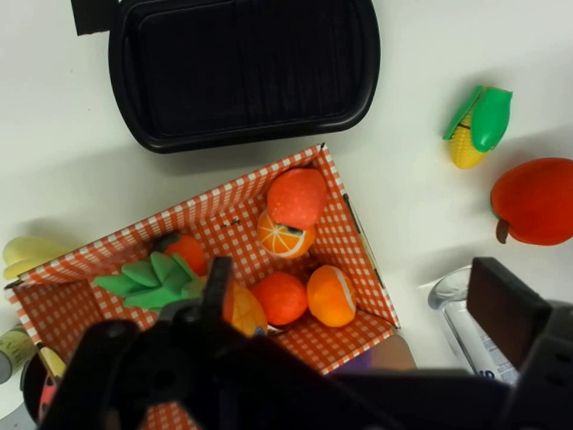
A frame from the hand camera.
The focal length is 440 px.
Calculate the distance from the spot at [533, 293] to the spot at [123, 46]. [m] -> 0.409 metres
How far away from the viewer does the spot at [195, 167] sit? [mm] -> 460 millimetres
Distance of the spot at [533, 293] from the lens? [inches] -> 5.2 inches
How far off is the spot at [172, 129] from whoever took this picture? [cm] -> 45.0 centimetres
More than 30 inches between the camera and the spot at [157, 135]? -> No
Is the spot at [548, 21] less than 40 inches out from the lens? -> Yes
